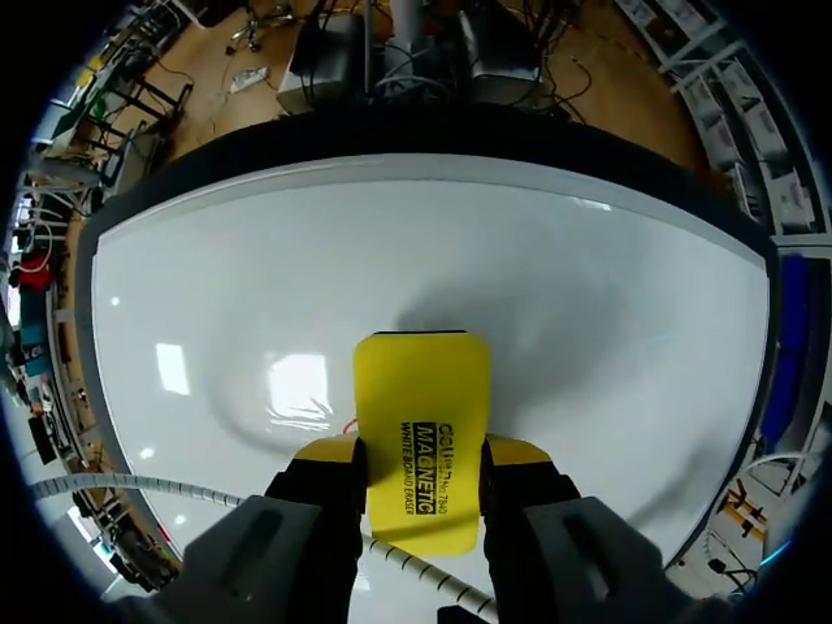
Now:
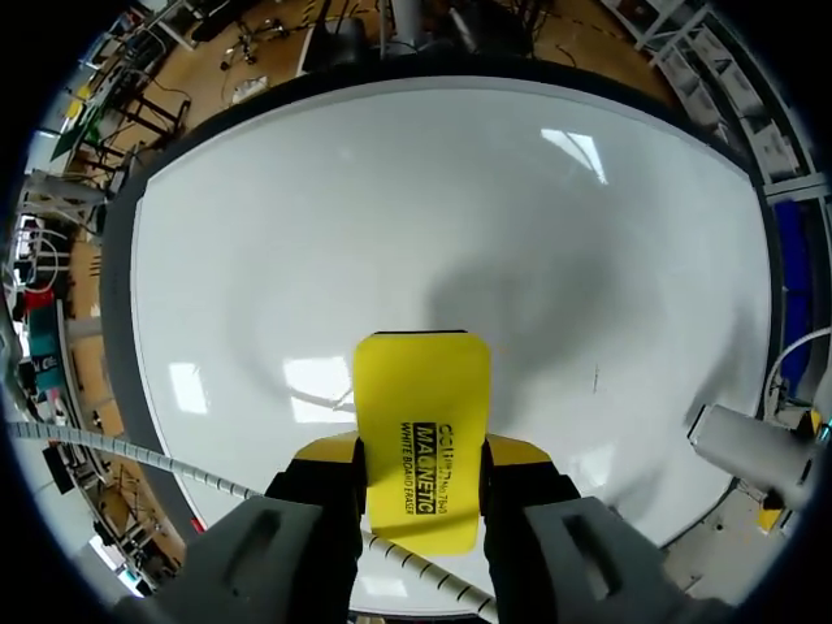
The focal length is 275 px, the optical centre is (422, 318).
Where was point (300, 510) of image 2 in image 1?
on the gripper
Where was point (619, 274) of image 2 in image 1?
hidden
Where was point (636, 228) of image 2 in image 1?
[565, 396]
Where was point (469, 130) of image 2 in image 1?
[342, 265]
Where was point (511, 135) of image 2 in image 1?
[399, 272]
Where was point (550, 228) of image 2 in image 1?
hidden
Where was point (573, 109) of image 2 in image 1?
[522, 208]
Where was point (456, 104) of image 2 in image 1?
[335, 217]
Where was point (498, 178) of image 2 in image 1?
hidden
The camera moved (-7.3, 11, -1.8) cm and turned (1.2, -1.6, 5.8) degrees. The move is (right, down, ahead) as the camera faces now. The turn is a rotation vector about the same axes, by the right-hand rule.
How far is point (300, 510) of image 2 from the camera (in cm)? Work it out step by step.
In image 1: it moves with the camera, so can't triangulate
Depth ≈ 5.1 cm
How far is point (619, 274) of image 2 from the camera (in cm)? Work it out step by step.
In image 1: hidden, so can't triangulate
Depth ≈ 16.1 cm
